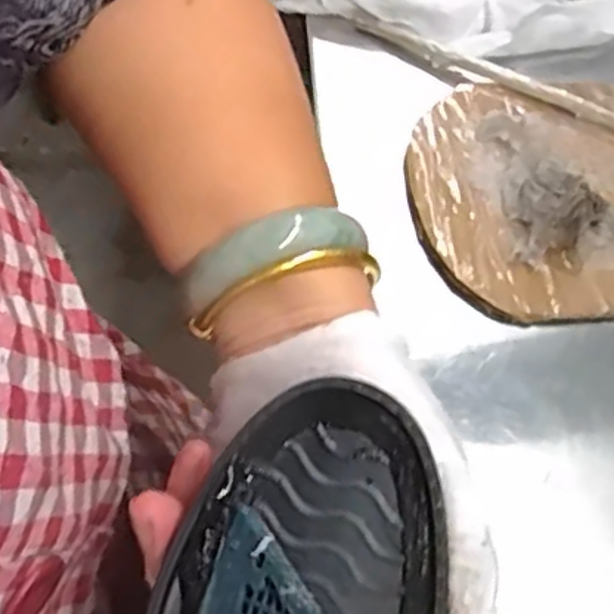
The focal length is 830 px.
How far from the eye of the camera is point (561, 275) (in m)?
0.385

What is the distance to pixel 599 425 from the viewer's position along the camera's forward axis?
14.54 inches

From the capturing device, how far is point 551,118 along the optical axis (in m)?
0.426

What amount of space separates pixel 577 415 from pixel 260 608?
21.9 centimetres

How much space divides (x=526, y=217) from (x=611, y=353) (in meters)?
0.074

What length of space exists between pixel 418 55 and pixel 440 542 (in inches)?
12.14

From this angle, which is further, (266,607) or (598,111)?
(598,111)

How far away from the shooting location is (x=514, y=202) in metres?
0.392

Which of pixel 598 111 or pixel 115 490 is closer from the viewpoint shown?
pixel 115 490

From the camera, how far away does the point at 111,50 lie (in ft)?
0.926

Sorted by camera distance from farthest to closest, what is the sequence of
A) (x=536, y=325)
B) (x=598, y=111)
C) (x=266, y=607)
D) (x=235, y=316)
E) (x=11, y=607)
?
(x=598, y=111)
(x=536, y=325)
(x=235, y=316)
(x=11, y=607)
(x=266, y=607)

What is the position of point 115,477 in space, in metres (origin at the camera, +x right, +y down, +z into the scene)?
(-0.064, 0.057, 0.288)

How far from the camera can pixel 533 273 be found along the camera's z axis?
378 millimetres

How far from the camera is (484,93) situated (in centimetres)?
43.1

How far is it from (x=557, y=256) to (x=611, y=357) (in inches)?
2.08

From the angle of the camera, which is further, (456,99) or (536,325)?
(456,99)

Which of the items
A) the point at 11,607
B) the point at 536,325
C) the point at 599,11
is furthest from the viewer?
the point at 599,11

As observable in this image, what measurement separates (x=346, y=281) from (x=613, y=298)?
0.543 ft

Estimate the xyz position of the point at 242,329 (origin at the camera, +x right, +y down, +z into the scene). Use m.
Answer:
(-0.021, 0.007, 0.278)

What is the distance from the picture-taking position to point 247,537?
8.40 inches

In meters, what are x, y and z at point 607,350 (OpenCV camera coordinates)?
(0.138, 0.020, 0.375)

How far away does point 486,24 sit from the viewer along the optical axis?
1.479 ft

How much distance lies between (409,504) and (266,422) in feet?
0.146
